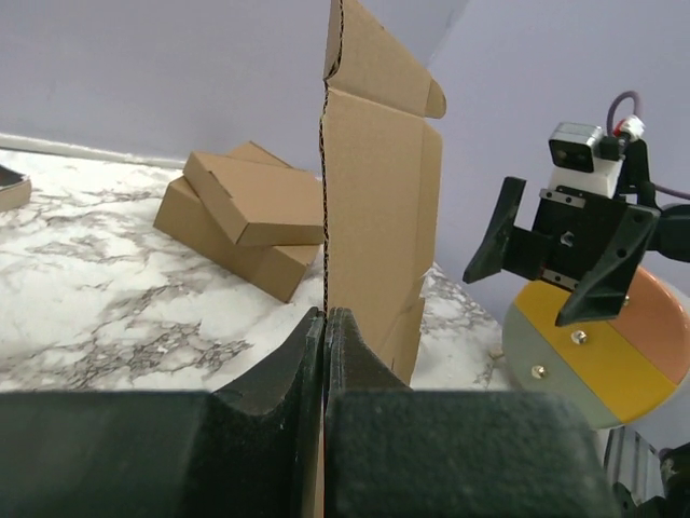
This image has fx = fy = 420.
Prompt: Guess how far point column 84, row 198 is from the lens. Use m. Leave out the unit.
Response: 0.47

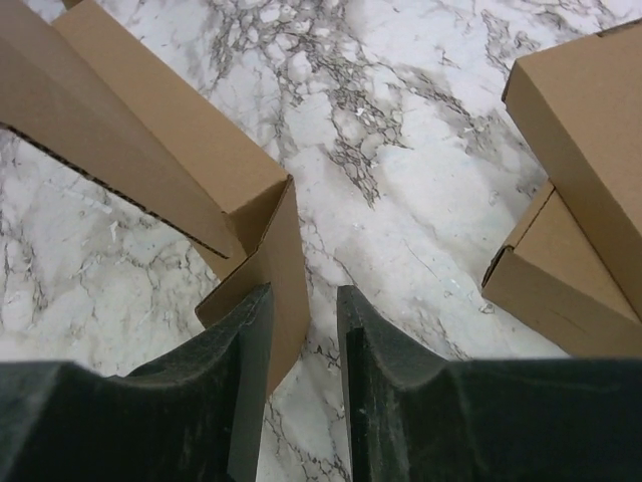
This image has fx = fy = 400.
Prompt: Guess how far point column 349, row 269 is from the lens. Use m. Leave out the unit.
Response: 0.27

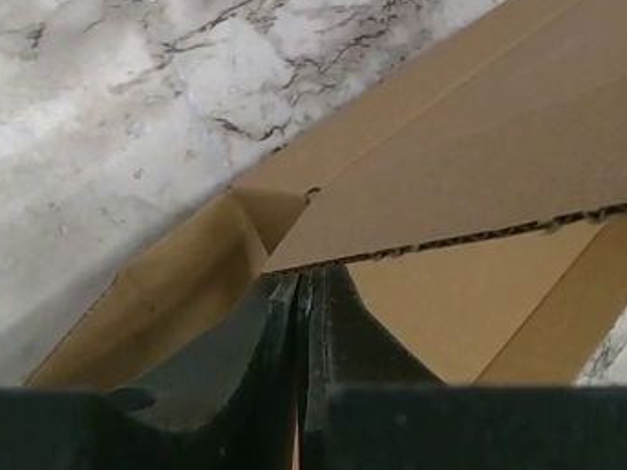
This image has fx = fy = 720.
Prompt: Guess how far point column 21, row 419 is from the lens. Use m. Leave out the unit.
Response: 0.03

